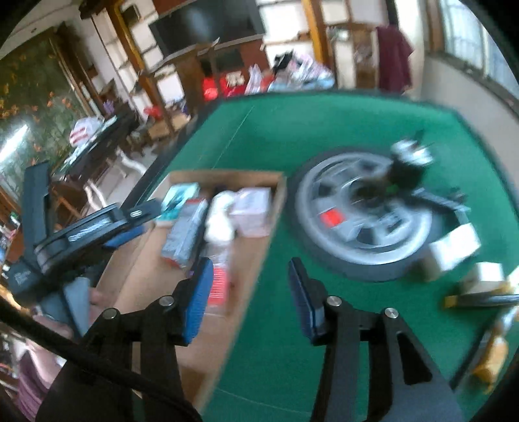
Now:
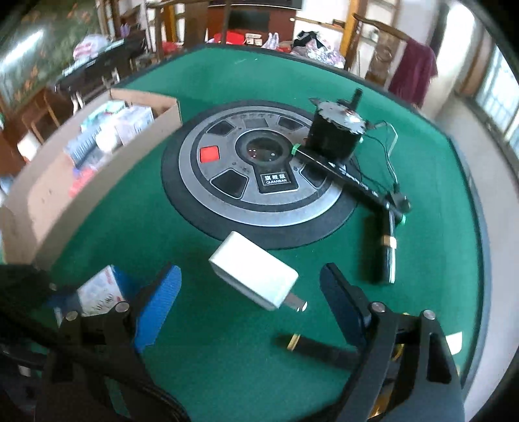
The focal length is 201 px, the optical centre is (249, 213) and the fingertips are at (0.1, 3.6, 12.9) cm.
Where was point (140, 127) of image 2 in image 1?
[267, 212]
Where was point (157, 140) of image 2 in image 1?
[276, 218]
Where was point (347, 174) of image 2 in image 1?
[429, 196]
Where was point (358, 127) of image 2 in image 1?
[425, 157]
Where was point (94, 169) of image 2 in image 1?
[224, 266]
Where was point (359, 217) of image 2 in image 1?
[443, 223]
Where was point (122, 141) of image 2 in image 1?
[242, 229]
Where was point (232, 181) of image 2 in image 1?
[365, 234]
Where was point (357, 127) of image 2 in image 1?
[425, 158]
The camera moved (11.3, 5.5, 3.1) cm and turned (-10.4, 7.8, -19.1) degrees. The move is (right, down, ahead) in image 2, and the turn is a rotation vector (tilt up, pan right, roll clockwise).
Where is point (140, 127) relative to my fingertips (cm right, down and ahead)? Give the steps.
In image 1: (267, 212)
Lens distortion: too large to triangulate
Estimated depth ≈ 18.2 cm
Right of the camera ≈ -11.9 cm
Down from the camera ≈ -9.4 cm
From the fingertips = (right, down, depth) - fingertips = (-11.9, -9.4, 18.2) - (0.1, 3.6, 12.9) = (-12.0, -13.0, 5.3) cm
Would the fingertips close on that exact spot? no
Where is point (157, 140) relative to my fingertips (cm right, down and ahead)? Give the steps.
In image 1: (276, 218)
Lens distortion: too large to triangulate
Estimated depth ≈ 21.1 cm
Right of the camera ≈ -11.0 cm
Down from the camera ≈ -8.8 cm
From the fingertips = (right, down, depth) - fingertips = (-11.0, -8.8, 21.1) - (0.1, 3.6, 12.9) = (-11.1, -12.4, 8.2) cm
Would the fingertips close on that exact spot? no
